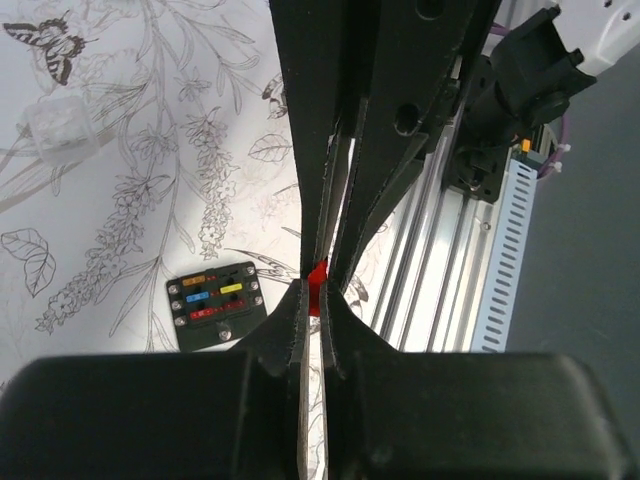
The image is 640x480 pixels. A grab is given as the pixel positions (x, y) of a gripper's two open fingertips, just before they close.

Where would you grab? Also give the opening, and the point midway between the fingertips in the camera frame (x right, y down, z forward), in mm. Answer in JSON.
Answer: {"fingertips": [[208, 260], [225, 338]], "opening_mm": 77, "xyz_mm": [-98, 54, 372]}

